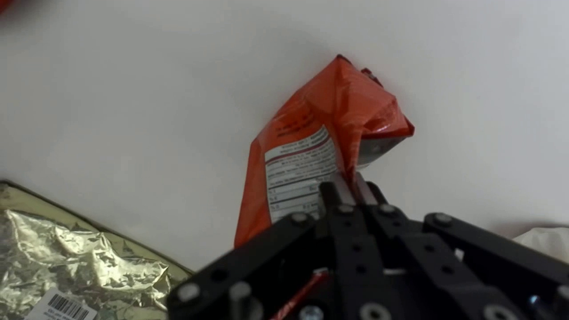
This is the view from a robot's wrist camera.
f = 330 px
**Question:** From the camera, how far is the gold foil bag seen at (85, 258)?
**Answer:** 39.3cm

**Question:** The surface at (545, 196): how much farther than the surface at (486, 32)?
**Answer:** 6.4cm

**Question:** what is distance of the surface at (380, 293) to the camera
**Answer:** 7.8cm

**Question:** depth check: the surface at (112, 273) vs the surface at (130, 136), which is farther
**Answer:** the surface at (112, 273)

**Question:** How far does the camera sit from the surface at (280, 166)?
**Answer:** 18.3cm

